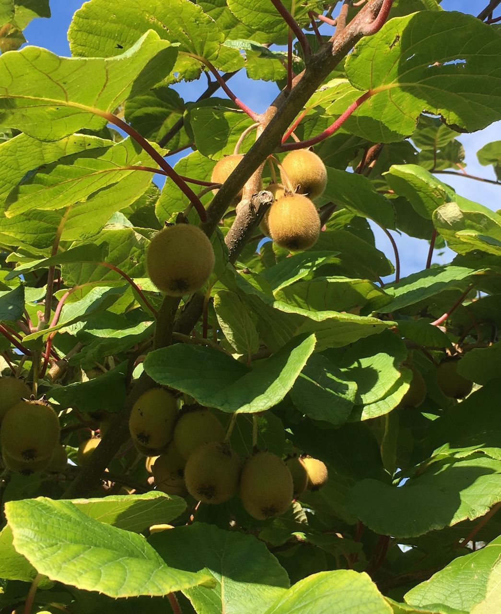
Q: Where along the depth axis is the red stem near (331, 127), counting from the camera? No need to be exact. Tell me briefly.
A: Approximately 87 centimetres.
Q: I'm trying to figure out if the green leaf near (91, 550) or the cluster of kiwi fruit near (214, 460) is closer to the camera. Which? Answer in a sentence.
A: Pretty sure it's the green leaf.
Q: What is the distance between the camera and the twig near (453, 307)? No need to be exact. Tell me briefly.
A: 108 centimetres.
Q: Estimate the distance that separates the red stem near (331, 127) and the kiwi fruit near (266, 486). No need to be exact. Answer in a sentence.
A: The distance is about 31 centimetres.
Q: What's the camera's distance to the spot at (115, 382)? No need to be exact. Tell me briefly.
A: Around 92 centimetres.
